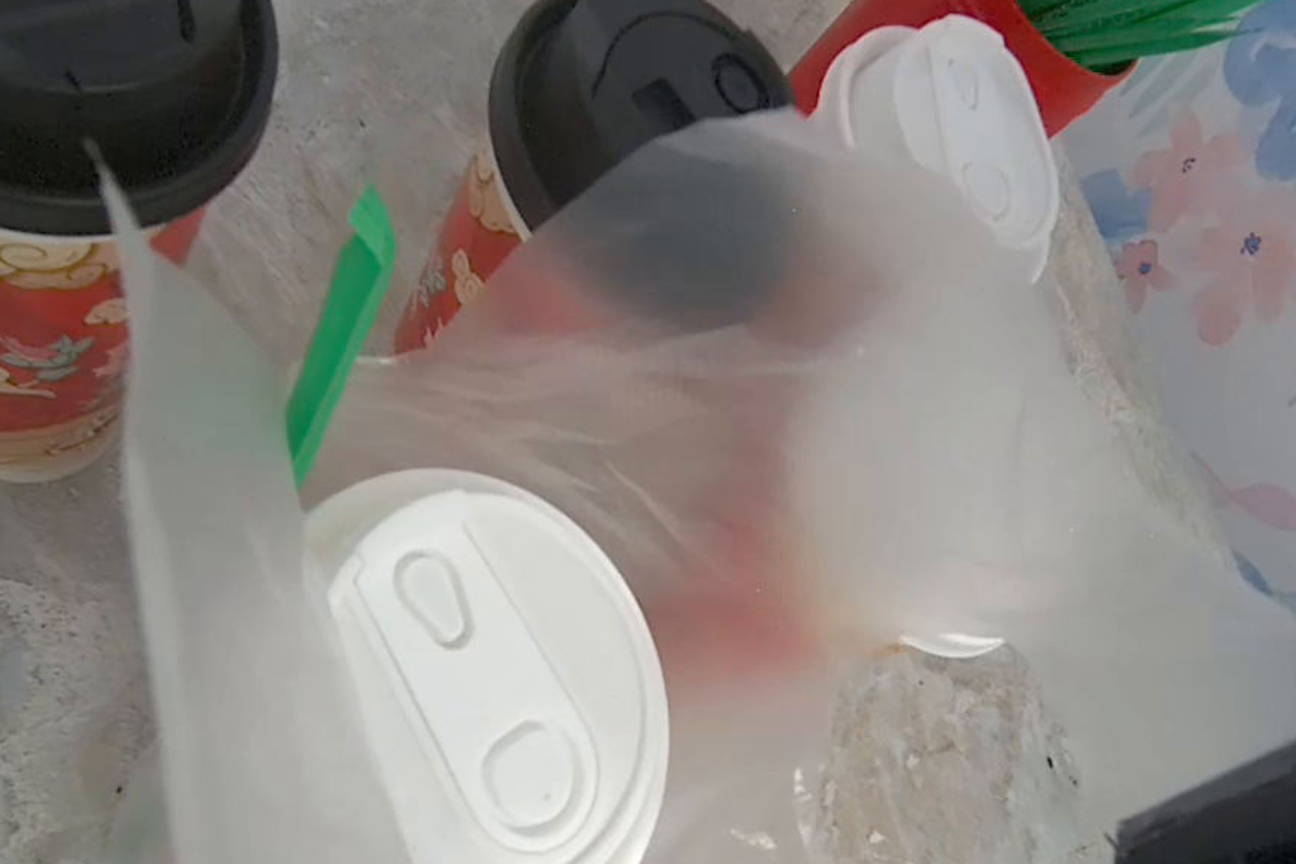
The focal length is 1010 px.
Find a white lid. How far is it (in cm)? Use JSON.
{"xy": [930, 97], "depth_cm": 29.6}
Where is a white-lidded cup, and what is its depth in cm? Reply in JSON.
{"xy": [489, 623], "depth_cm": 18.8}
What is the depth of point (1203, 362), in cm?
69.9
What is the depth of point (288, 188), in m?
0.385
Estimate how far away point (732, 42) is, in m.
0.260
